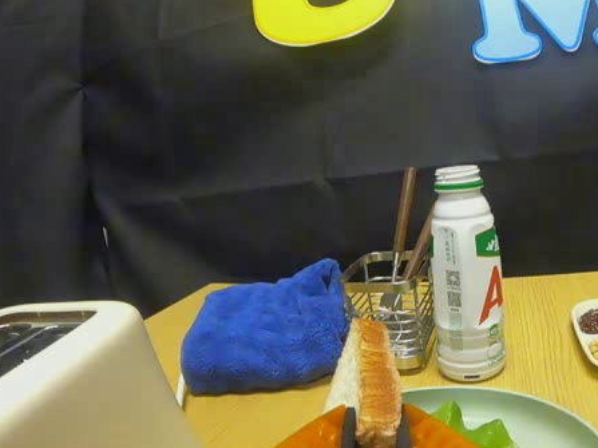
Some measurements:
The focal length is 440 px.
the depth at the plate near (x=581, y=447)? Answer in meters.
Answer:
0.192 m
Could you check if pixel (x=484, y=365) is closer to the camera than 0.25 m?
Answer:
no
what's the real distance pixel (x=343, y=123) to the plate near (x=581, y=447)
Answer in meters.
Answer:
0.658 m
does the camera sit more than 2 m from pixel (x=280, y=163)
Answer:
no
